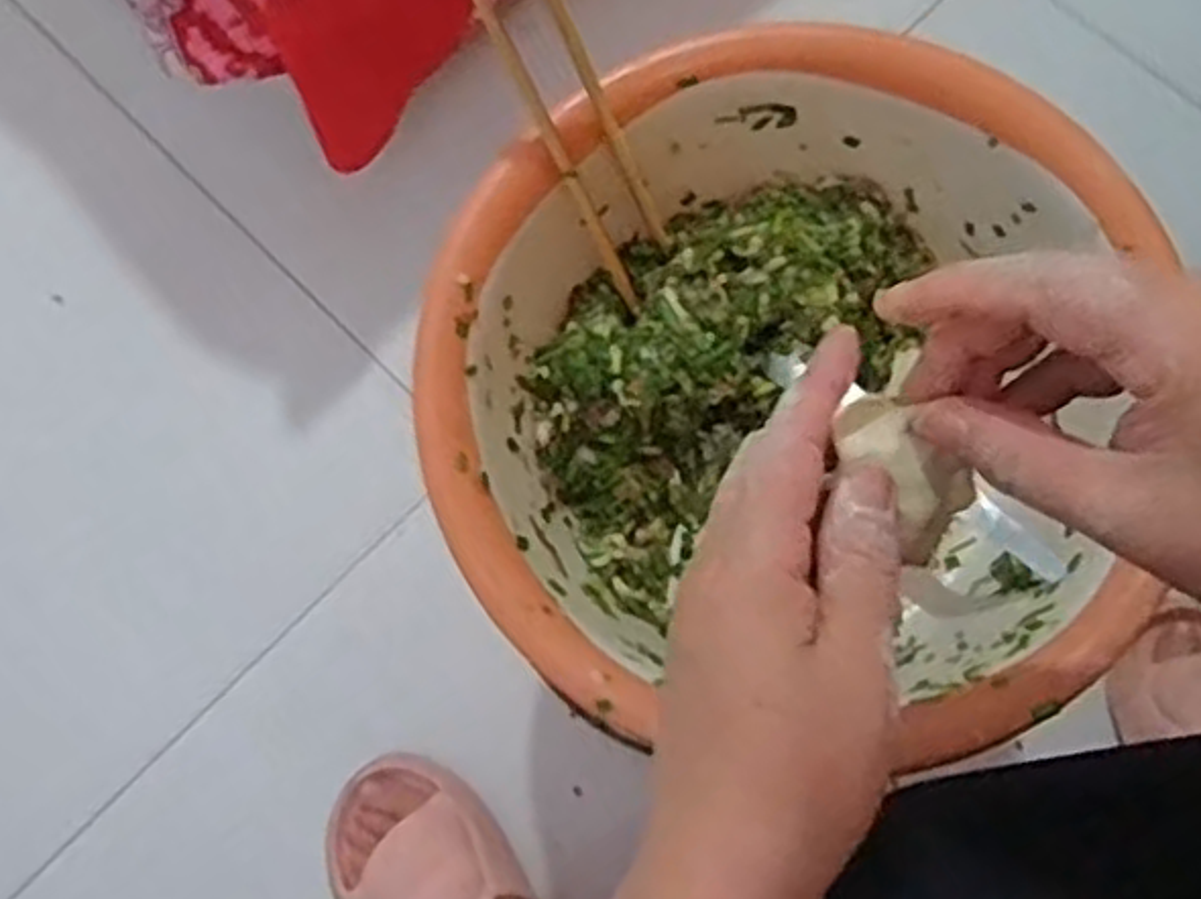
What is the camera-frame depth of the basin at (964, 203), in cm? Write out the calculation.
Opposite edges: (436, 256), (1176, 256)
True span parallel to the image plane ≈ 31.0 cm
Apparent span = 1176 − 436 = 740 px
Focal length ≈ 1160 px
Depth = focal length × true span ÷ apparent span = 1160 × 31.0 ÷ 740 = 48.6 cm
